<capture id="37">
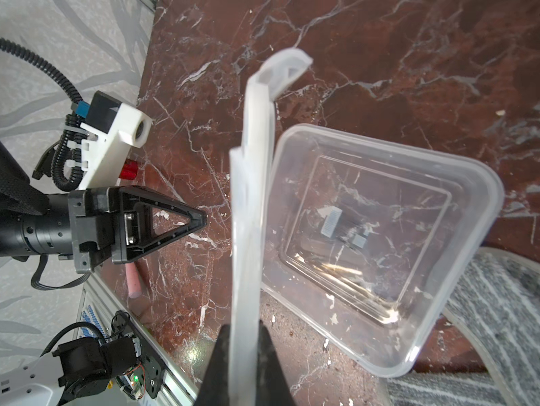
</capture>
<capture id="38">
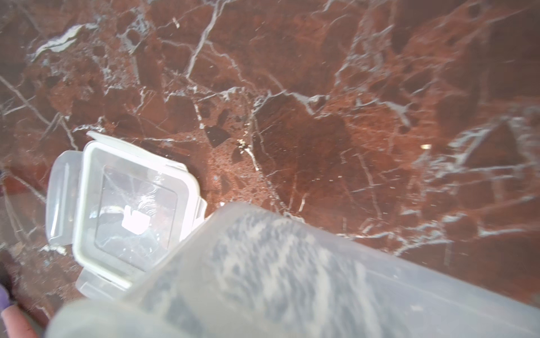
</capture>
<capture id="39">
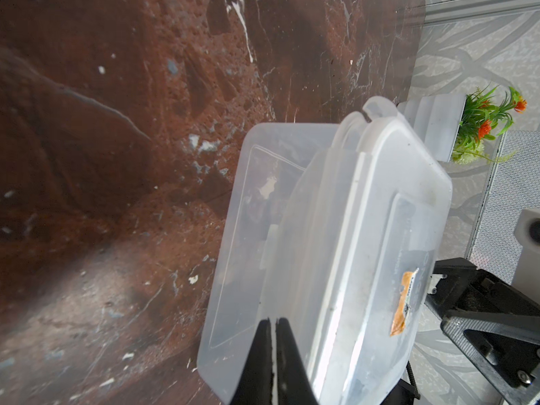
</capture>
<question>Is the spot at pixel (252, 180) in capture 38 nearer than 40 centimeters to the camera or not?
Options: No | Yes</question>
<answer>Yes</answer>
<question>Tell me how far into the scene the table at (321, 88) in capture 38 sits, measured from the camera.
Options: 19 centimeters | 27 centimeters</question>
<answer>19 centimeters</answer>
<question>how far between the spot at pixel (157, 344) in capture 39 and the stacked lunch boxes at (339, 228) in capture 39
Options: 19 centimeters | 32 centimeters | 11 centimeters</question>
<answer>11 centimeters</answer>
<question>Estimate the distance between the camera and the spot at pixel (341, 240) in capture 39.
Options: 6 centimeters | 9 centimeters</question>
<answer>9 centimeters</answer>
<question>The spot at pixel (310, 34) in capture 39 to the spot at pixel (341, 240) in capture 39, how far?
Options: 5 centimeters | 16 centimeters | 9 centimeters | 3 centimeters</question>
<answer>16 centimeters</answer>
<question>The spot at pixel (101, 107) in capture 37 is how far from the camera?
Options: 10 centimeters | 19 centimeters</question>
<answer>19 centimeters</answer>
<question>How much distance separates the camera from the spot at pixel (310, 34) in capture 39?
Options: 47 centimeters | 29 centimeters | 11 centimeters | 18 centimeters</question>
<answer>18 centimeters</answer>
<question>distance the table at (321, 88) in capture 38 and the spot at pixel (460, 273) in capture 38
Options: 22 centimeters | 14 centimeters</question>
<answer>22 centimeters</answer>
